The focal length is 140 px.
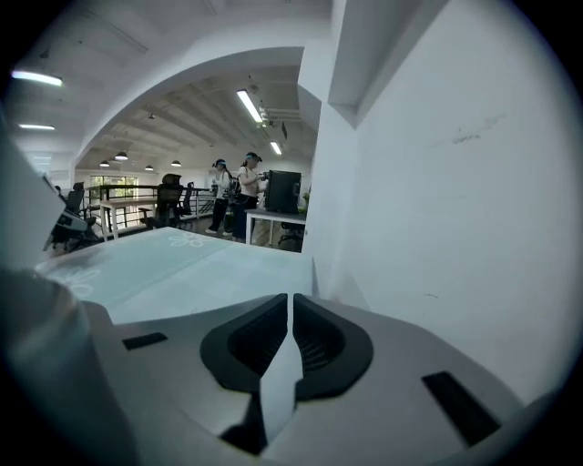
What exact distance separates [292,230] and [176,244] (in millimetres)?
2837

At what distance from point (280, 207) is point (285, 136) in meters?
3.27

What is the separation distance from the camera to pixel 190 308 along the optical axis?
0.16 metres

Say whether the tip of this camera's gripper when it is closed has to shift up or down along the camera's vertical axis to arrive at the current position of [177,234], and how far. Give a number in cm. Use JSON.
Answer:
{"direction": "up", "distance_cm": 3.7}

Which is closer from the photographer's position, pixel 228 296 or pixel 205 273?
pixel 228 296

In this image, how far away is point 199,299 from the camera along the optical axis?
0.586 ft

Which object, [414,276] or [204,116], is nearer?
[414,276]

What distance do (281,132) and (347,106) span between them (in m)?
3.60

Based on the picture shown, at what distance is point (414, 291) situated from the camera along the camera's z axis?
0.631ft

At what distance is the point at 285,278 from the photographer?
276 mm

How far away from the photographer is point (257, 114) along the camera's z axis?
252.6 centimetres

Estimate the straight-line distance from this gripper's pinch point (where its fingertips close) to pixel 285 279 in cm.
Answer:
17.3

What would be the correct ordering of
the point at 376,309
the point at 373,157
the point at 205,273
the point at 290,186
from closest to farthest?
1. the point at 205,273
2. the point at 376,309
3. the point at 373,157
4. the point at 290,186

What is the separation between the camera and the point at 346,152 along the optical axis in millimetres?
625

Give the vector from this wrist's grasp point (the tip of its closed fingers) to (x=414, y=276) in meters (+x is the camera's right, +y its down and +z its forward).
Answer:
(0.232, 0.033, 0.093)

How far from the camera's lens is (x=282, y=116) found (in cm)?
254.3

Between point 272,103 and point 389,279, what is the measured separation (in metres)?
3.93

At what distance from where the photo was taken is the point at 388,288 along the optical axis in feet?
0.89

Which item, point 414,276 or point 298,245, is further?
point 298,245

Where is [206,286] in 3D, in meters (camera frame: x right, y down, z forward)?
(-0.154, 0.100, 0.213)

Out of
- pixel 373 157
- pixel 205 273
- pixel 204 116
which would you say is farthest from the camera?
pixel 204 116

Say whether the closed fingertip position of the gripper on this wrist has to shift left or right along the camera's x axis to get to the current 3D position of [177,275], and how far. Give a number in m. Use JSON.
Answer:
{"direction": "left", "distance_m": 0.220}

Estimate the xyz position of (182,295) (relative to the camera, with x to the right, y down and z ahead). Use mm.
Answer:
(-177, 105, 175)

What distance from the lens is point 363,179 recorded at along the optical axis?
49.8cm

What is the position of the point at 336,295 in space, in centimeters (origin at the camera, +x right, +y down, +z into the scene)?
(22.2, 33.3, 64.8)

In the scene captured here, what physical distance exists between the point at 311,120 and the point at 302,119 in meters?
0.13

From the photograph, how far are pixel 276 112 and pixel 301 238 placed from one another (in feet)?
9.22
